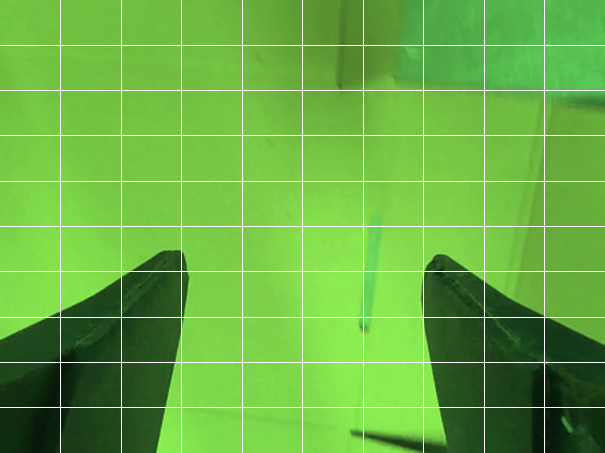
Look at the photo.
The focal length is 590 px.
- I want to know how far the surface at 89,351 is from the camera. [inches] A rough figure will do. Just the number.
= 3
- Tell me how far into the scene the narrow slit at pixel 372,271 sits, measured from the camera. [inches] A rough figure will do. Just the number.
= 11
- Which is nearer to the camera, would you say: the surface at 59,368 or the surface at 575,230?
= surface at 59,368
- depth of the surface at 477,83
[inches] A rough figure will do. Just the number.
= 9
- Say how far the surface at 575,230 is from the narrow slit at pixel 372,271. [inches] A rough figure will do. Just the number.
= 4
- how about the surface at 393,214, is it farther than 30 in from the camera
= no
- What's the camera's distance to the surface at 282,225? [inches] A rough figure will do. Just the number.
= 11
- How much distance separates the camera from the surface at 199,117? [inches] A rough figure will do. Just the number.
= 10
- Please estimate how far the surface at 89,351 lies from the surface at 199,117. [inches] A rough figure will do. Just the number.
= 8
